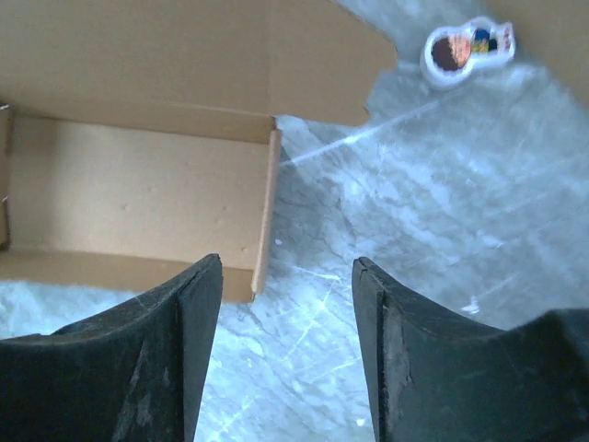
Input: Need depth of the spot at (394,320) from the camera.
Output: roughly 93mm
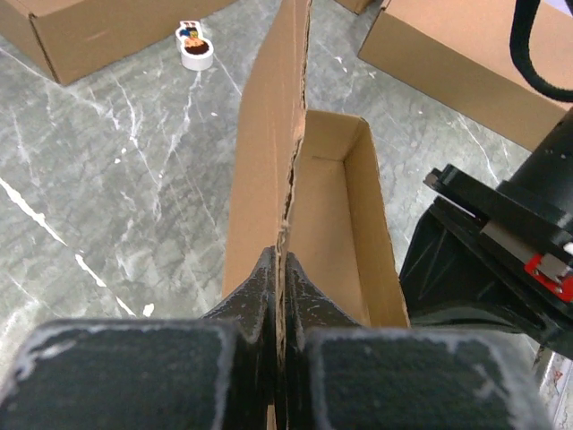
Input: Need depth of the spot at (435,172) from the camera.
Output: roughly 182mm
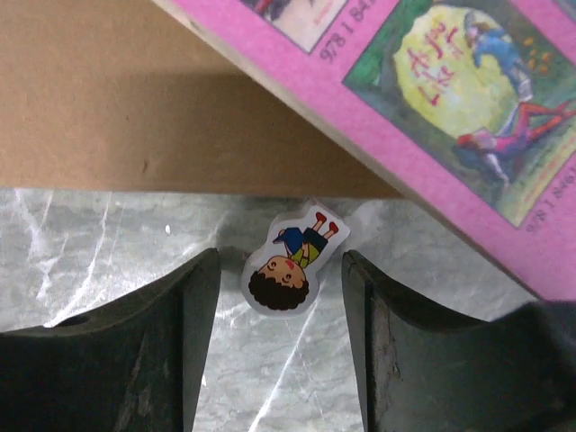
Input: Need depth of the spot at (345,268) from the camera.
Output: roughly 138mm
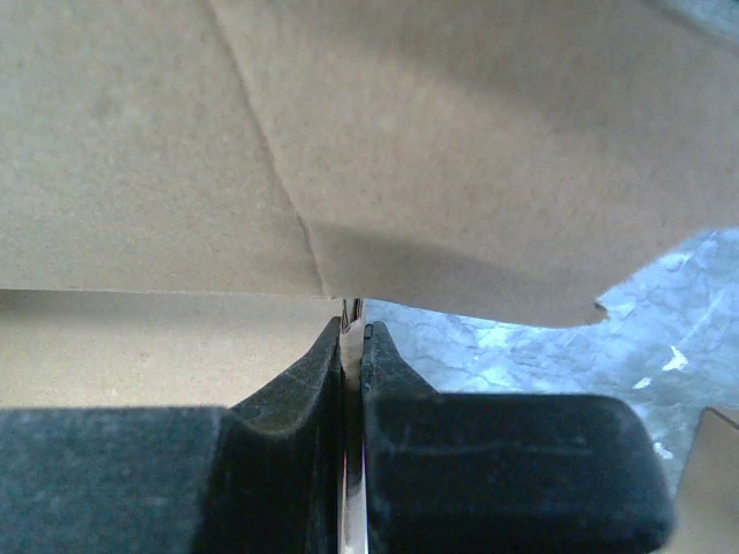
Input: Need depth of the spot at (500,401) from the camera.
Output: roughly 36mm
